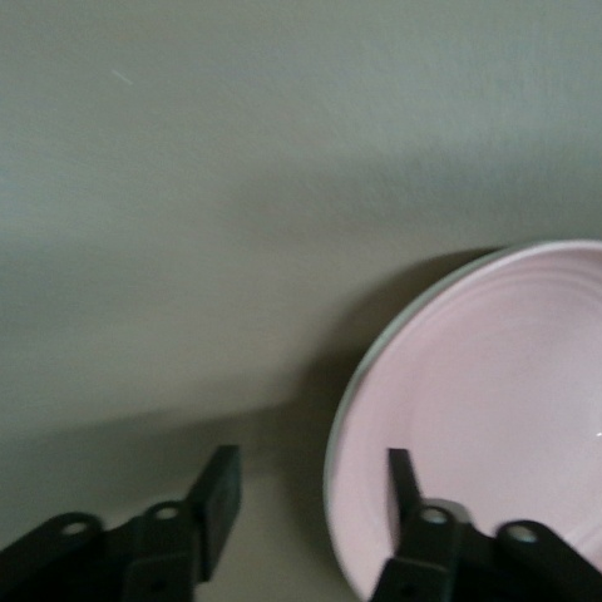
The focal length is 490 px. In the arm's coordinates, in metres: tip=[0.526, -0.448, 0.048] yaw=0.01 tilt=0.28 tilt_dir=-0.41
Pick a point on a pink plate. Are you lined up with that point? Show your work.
Pink plate: at (546, 383)
Spot straight below the gripper: (288, 424)
Error right in the picture ≈ 0.122 m
Error up in the picture ≈ 0.010 m
Picture right, in the arm's axes = (cos(yaw), sin(yaw)) = (cos(0.01), sin(0.01)) = (1.000, 0.010)
Picture up, in the arm's axes = (-sin(yaw), cos(yaw)) = (-0.010, 1.000)
Move = error right * picture right + error up * picture up = 0.122 * (1.000, 0.010) + 0.010 * (-0.010, 1.000) = (0.122, 0.011) m
Goal = tip + move = (0.526, -0.448) + (0.122, 0.011) = (0.648, -0.437) m
Distance to move = sqrt(0.122^2 + 0.011^2) = 0.122 m
Lined up (within 0.02 m)? 0.122 >= 0.02, so no
